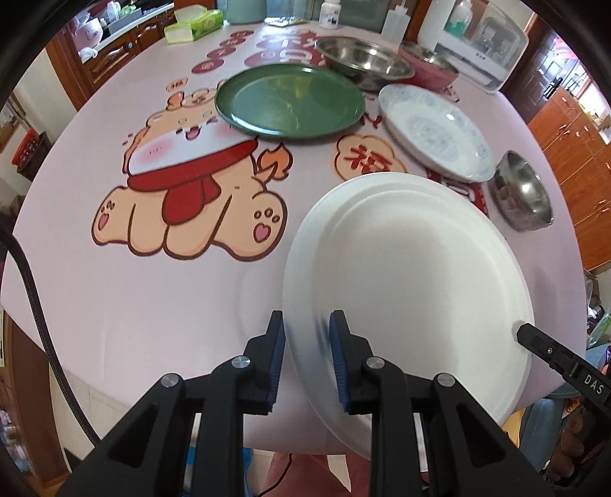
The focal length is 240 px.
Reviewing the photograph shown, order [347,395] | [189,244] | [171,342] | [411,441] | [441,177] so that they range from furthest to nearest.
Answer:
1. [441,177]
2. [189,244]
3. [171,342]
4. [347,395]
5. [411,441]

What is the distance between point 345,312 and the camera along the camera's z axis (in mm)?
142

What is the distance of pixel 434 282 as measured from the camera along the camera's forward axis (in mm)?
162

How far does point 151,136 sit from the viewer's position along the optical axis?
0.698ft

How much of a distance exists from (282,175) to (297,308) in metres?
0.13

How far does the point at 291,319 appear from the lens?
0.12m

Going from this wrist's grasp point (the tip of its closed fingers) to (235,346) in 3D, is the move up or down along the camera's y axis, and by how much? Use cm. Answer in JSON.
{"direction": "down", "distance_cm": 2.9}

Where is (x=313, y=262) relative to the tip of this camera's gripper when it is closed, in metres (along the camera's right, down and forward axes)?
(0.006, -0.033, 0.004)

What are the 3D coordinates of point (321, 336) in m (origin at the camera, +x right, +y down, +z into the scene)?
(0.009, 0.041, 0.119)

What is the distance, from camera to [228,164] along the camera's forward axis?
0.673ft

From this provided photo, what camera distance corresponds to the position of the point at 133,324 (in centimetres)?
15.1

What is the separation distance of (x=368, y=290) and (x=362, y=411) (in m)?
0.09

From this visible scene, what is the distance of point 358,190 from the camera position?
0.521 ft

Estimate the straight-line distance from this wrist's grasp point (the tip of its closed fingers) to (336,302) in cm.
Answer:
2.4

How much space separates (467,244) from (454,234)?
1.6cm

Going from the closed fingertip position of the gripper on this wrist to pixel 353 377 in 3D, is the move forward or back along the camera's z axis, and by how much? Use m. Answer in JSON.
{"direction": "back", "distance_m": 0.058}

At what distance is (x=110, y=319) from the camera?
0.15 metres

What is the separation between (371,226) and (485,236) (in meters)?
0.12

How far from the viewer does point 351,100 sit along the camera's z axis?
23.8 cm

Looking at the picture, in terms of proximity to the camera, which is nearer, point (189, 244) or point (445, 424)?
point (445, 424)

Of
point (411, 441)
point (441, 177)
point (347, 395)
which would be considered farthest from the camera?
point (441, 177)

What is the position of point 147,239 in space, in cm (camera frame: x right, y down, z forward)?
(-13.9, -1.7, 17.4)

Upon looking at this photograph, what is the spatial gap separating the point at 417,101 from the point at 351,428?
38.8cm

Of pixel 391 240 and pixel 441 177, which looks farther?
pixel 441 177

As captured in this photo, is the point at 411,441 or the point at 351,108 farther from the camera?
the point at 351,108

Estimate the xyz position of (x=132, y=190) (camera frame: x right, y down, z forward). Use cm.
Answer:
(-17.8, -7.2, 18.8)

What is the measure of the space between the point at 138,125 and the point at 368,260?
0.33 metres
